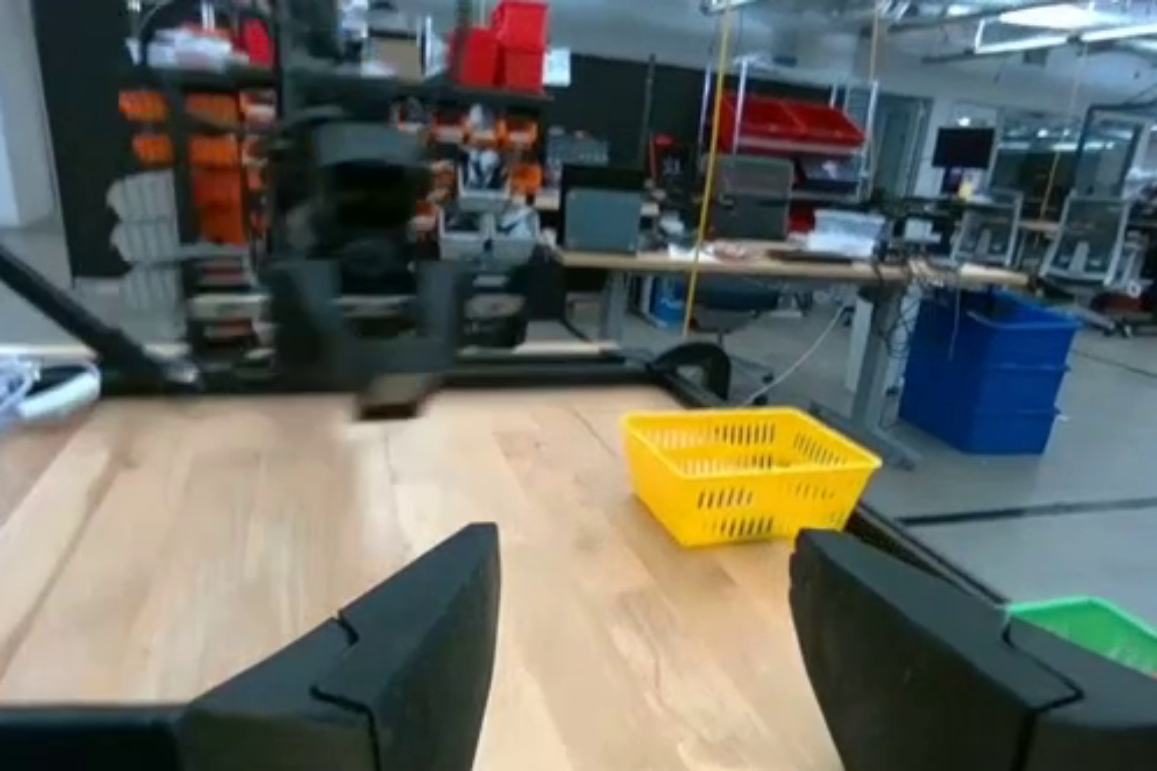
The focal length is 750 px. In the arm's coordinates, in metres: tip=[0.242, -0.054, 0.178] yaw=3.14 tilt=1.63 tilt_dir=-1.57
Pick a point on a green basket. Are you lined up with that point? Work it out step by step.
Green basket: pixel (1090, 620)
Spot straight below the gripper: below the picture
Error right in the picture ~ 0.237 m
Error up in the picture ~ 0.201 m
Picture right, in the arm's axes = (cos(yaw), sin(yaw)) = (cos(3.14), sin(3.14)) = (-1.000, 0.002)
Picture up, in the arm's axes = (-sin(yaw), cos(yaw)) = (-0.002, -1.000)
Move = error right * picture right + error up * picture up = 0.237 * (-1.000, 0.002) + 0.201 * (-0.002, -1.000) = (-0.237, -0.201) m
Goal = tip + move = (0.242, -0.054) + (-0.237, -0.201) = (0.005, -0.255) m
Distance to move = sqrt((-0.237)**2 + (-0.201)**2) = 0.311 m
Lined up (within 0.02 m)? 0.311 >= 0.02, so no
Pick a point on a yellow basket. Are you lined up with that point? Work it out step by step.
Yellow basket: pixel (748, 476)
Spot straight below the gripper: below the picture
Error right in the picture ~ 0.107 m
Error up in the picture ~ 0.339 m
Picture right, in the arm's axes = (cos(yaw), sin(yaw)) = (cos(3.14), sin(3.14)) = (-1.000, 0.002)
Picture up, in the arm's axes = (-sin(yaw), cos(yaw)) = (-0.002, -1.000)
Move = error right * picture right + error up * picture up = 0.107 * (-1.000, 0.002) + 0.339 * (-0.002, -1.000) = (-0.108, -0.339) m
Goal = tip + move = (0.242, -0.054) + (-0.108, -0.339) = (0.134, -0.393) m
Distance to move = sqrt((-0.108)**2 + (-0.339)**2) = 0.356 m
Lined up (within 0.02 m)? 0.356 >= 0.02, so no
